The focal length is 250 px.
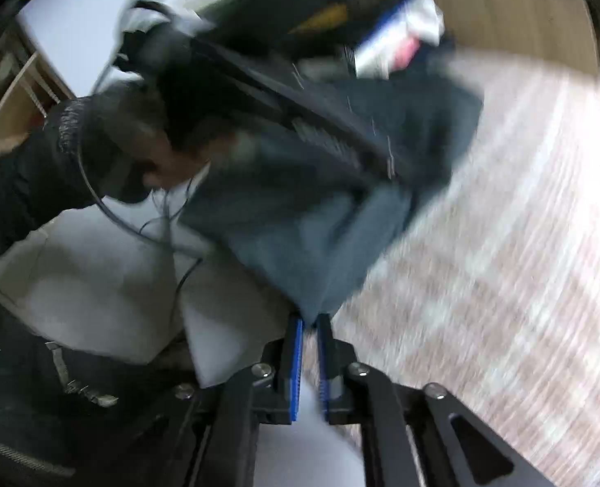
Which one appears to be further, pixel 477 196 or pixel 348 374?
pixel 477 196

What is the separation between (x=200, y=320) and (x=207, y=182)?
0.12 m

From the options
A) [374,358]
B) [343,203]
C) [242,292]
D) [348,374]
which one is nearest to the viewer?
[348,374]

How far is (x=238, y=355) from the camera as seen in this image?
0.17m

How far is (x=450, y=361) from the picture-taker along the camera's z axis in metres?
0.10

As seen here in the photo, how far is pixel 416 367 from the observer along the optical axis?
109 millimetres

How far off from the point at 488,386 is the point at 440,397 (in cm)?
5.7

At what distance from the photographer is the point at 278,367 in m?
0.09

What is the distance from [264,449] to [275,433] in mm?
13

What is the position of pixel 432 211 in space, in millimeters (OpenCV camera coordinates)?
(93, -23, 160)

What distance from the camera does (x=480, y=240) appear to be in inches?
5.04

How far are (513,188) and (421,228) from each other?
84 mm

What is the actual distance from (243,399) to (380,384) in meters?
0.04

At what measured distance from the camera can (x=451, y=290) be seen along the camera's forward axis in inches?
4.83

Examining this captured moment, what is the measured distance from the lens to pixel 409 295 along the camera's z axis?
0.14 metres

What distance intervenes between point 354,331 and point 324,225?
66 millimetres

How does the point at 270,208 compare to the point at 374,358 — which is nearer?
the point at 374,358

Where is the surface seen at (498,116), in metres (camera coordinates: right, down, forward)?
(0.206, -0.137, 0.178)

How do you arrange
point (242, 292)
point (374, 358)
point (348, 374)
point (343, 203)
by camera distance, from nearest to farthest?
point (348, 374)
point (374, 358)
point (343, 203)
point (242, 292)

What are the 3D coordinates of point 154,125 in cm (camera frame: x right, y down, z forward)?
(-7.2, -5.9, 9.9)

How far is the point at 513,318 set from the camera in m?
0.09

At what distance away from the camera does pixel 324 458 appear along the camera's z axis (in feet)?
0.31
